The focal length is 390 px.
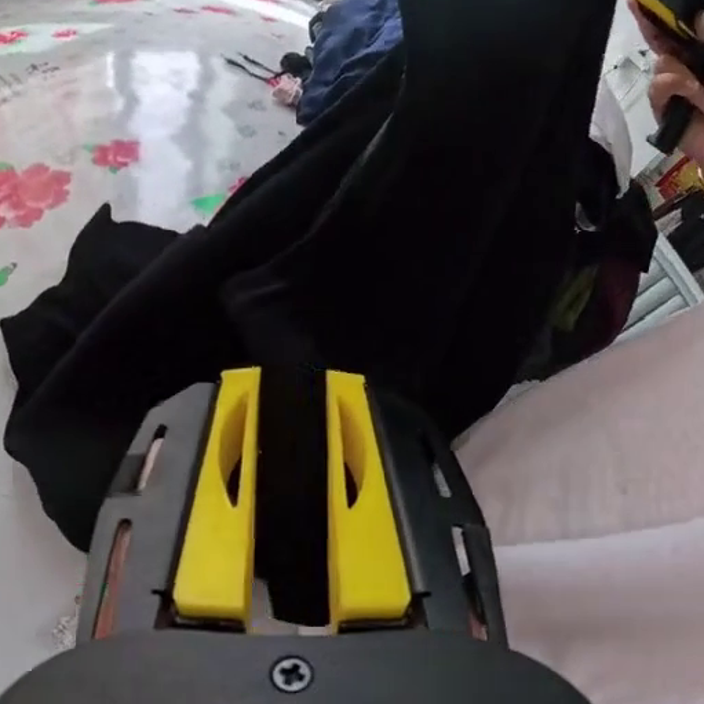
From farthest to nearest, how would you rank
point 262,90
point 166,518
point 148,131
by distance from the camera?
point 262,90
point 148,131
point 166,518

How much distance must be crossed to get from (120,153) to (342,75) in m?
0.387

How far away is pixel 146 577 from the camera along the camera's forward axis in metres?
0.056

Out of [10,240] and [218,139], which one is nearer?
[10,240]

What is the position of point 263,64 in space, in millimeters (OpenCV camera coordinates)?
(-187, -690, 763)

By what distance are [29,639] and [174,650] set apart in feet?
0.892

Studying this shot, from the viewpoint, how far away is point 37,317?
0.879 ft

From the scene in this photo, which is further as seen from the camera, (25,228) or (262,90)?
(262,90)

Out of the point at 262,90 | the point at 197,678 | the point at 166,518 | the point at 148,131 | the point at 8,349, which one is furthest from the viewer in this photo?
the point at 262,90

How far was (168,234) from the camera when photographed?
37.3 cm

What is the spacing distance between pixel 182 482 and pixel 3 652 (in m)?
0.276

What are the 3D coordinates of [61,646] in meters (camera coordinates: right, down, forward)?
(-0.193, 0.203, 0.165)

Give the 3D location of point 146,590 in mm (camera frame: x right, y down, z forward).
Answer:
(-35, 42, 54)

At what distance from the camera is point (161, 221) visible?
0.396m

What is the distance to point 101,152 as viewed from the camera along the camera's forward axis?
1.373 ft

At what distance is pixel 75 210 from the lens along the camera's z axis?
0.356m

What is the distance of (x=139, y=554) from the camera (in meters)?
0.059

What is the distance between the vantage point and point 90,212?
14.28 inches

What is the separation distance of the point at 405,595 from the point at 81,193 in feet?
1.685

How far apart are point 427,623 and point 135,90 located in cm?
79.9

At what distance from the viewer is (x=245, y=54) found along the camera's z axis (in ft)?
2.517

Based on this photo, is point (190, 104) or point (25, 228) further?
point (190, 104)

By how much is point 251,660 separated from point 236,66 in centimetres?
98.0
